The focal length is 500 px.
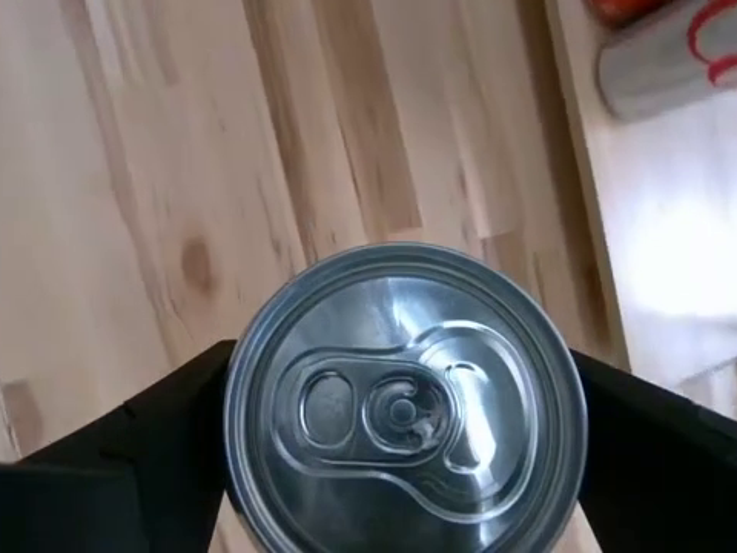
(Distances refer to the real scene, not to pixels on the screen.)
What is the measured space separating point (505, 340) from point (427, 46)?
326 millimetres

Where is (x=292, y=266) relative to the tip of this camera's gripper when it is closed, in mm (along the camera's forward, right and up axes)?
(206, -56, 25)

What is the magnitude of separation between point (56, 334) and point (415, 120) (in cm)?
26.2

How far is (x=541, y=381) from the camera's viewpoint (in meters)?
0.081

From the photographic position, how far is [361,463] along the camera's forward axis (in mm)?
76

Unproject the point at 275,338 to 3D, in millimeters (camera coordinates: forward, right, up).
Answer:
(80, -15, -10)

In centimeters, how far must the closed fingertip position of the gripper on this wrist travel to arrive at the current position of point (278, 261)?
21.4

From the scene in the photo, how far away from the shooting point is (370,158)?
0.338 meters

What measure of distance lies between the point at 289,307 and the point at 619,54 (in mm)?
344

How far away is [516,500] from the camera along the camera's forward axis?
0.247ft

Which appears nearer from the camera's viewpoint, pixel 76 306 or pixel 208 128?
pixel 76 306

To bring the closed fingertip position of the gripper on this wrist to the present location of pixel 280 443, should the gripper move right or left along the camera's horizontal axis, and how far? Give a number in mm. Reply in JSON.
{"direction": "left", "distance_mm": 21}

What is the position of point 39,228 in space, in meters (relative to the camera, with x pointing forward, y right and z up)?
(0.261, -0.177, 0.026)

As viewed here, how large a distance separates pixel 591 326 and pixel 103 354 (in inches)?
14.08

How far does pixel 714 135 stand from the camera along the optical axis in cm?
40.5

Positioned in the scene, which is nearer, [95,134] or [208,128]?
[95,134]

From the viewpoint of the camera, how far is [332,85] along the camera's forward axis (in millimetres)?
328

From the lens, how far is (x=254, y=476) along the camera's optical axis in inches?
2.90

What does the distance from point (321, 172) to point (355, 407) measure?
26.3 cm

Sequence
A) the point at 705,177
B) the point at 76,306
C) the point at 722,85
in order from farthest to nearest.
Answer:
the point at 705,177 → the point at 722,85 → the point at 76,306

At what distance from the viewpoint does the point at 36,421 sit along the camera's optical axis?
25.8 cm

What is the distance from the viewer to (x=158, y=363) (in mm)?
283

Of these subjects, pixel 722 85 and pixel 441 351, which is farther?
pixel 722 85

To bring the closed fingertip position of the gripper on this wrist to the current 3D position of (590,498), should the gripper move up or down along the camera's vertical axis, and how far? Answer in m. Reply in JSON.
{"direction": "down", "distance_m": 0.020}

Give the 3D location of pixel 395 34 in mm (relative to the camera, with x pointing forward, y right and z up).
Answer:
(347, 18, 169)

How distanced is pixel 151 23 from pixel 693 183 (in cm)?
40.3

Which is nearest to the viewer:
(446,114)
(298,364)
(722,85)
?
(298,364)
